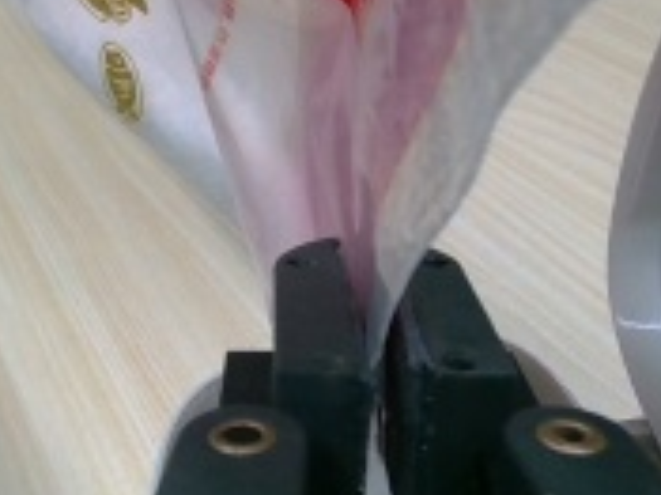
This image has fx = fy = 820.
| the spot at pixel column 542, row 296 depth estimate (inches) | 11.7 |
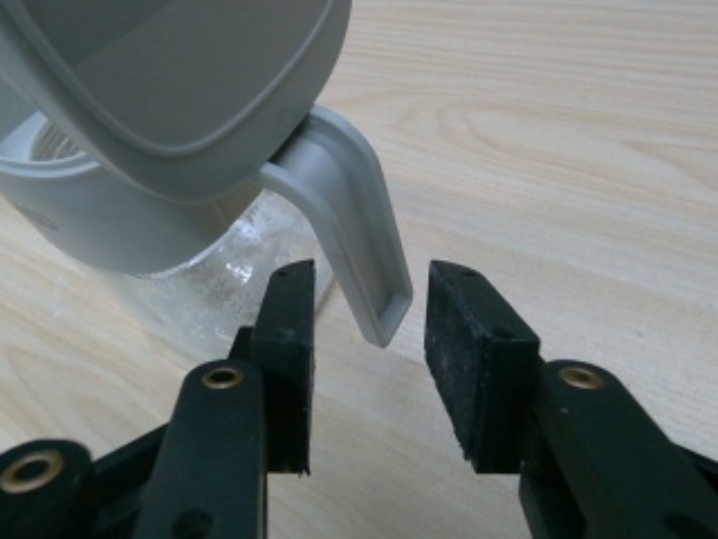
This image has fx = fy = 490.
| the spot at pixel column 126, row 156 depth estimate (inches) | 2.7 |
